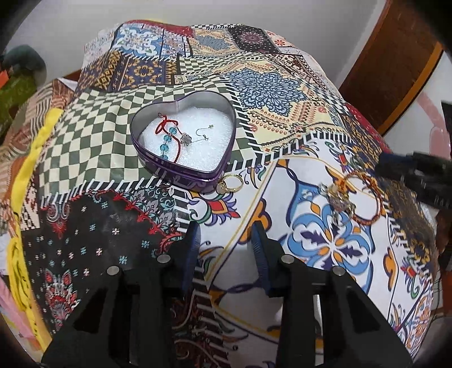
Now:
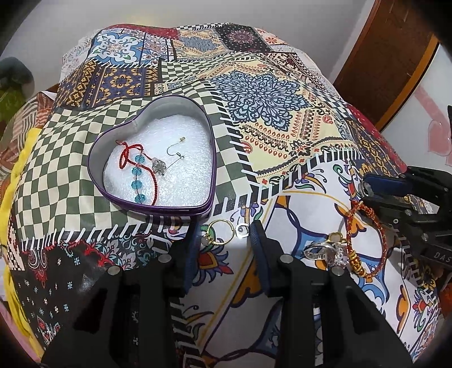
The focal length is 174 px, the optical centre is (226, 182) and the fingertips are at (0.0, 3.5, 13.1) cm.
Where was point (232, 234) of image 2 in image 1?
[241, 184]
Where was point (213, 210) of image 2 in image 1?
[224, 170]
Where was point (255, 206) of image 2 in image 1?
[259, 166]
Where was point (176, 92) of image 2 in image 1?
[194, 82]
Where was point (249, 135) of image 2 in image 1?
[255, 119]
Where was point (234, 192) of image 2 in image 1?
[242, 157]
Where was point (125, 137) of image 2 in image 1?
[165, 113]
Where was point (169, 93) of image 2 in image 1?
[189, 84]
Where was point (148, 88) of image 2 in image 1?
[169, 78]
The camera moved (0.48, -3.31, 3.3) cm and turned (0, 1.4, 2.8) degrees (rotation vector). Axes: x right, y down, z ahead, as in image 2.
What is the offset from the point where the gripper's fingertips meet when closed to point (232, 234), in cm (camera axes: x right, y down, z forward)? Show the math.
In image 1: (241, 184)
Lens distortion: small
Without the rotation = (241, 184) rotated by (0, -1.4, -2.8) degrees = (237, 183)
Shift in y = 183 − 234 = -51 px
Pixels from centre = 183 − 182 = 1 px
Depth = (focal length × move down − pixels from centre × move ahead) ÷ shift = (174 × (-3.31) − 1 × 3.3) ÷ (-51) = (-575.94 − 3.3) ÷ (-51) = -579.24 ÷ (-51) = 11.4 cm
Right of the camera = (x − centre x) × depth ÷ focal length = (232 − 226) × 11.4 ÷ 174 = 0.4 cm
Down from the camera = (y − centre y) × depth ÷ focal length = (234 − 182) × 11.4 ÷ 174 = 3.4 cm
Offset = (right, down, depth) − fingertips = (0.4, 3.4, 11.4) − (0.0, 3.5, 13.1) = (0.4, -0.1, -1.7) cm
Between the fingers? yes
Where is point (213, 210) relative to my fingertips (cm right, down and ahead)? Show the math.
In image 1: (224, 170)
Lens distortion: small
Without the rotation = (224, 170) rotated by (0, -1.4, -2.8) degrees = (219, 170)
Shift in y = 170 − 210 = -40 px
Pixels from centre = 170 − 182 = -12 px
Depth = (focal length × move down − pixels from centre × move ahead) ÷ shift = (174 × (-3.31) − (-12) × 3.3) ÷ (-40) = (-575.94 − (-39.6)) ÷ (-40) = -536.34 ÷ (-40) = 13.4 cm
Right of the camera = (x − centre x) × depth ÷ focal length = (213 − 226) × 13.4 ÷ 174 = -1.0 cm
Down from the camera = (y − centre y) × depth ÷ focal length = (210 − 182) × 13.4 ÷ 174 = 2.2 cm
Offset = (right, down, depth) − fingertips = (-1.0, 2.2, 13.4) − (0.0, 3.5, 13.1) = (-1.0, -1.3, 0.3) cm
Between the fingers? maybe
